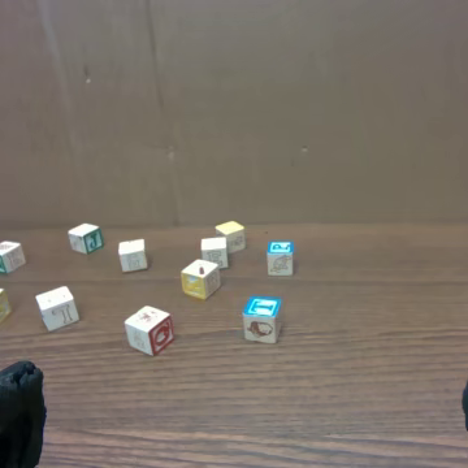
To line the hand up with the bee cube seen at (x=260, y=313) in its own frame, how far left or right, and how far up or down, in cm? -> To line the gripper up with the bee cube seen at (x=260, y=313) in its own frame, it should move 0.5 centimetres to the left and 15.6 centimetres down.
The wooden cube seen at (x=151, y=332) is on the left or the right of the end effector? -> The lateral correction needed for the wooden cube seen at (x=151, y=332) is to the left.
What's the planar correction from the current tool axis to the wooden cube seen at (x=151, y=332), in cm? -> To center the wooden cube seen at (x=151, y=332) on the tool axis, the gripper moves 10.1 centimetres to the left and 16.4 centimetres down.
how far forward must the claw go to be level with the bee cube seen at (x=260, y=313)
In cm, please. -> The bee cube seen at (x=260, y=313) lies ahead of the gripper tips, along the gripper axis, by 24.7 centimetres.
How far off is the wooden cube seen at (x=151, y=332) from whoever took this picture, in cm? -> Measured from the camera, the wooden cube seen at (x=151, y=332) is 37.4 centimetres away.
